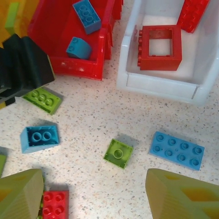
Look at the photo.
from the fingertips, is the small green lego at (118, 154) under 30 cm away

Yes

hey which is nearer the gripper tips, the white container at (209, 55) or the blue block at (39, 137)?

I'd say the blue block.

